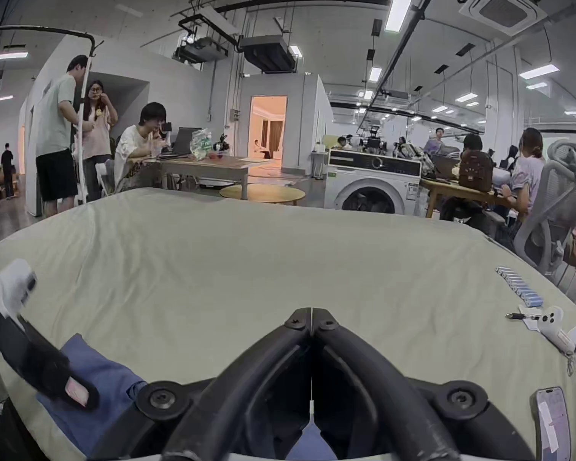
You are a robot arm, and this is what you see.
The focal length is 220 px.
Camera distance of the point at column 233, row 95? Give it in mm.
The point at column 233, row 95 sits about 5332mm away.
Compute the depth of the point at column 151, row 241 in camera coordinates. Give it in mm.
The camera is 548mm from the point at column 151, row 241.
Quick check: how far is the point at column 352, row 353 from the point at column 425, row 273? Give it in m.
About 0.507m, straight-line.
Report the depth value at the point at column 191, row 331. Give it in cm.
Somewhere near 29.1cm.
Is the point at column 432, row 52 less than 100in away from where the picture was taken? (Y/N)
N
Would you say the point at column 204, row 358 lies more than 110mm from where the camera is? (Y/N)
Y
